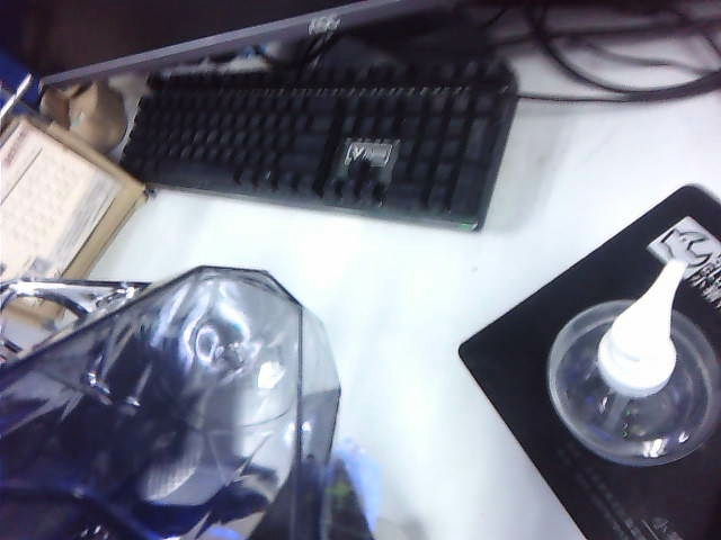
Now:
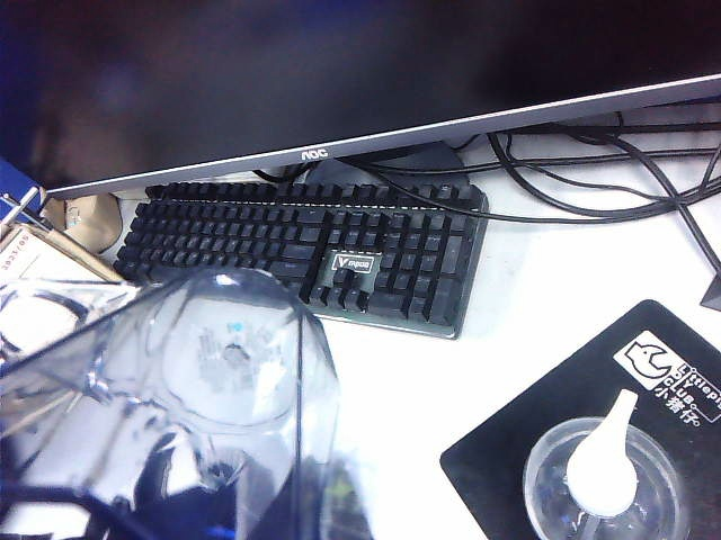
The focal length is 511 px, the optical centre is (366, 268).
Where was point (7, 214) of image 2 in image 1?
[4, 104]
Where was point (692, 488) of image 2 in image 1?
out of view
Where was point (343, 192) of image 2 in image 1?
[357, 75]
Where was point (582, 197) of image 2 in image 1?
[624, 74]
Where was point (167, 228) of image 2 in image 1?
[172, 122]
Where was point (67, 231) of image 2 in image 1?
[70, 128]
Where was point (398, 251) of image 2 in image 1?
[417, 137]
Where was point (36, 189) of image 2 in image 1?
[32, 77]
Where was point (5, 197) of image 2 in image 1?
out of view
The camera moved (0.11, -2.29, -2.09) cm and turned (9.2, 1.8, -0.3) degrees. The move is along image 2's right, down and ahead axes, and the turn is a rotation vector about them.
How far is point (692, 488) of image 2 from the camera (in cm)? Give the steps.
In image 1: out of view, so can't triangulate
Estimated depth ≈ 32.7 cm
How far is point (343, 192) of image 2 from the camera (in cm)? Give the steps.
In image 1: (357, 75)
Lens distortion: small
Corrected for the turn = (357, 75) rotated by (-9.2, -1.8, 0.3) degrees = (342, 164)
Shift in y = 164 - 192 = -28 px
Pixels from centre = 164 - 268 = -104 px
Depth = (focal length × move down - pixels from centre × move ahead) / shift = (511 × (-2.29) - (-104) × (-2.09)) / (-28) = (-1170.19 - 217.36) / (-28) = -1387.55 / (-28) = 49.6 cm
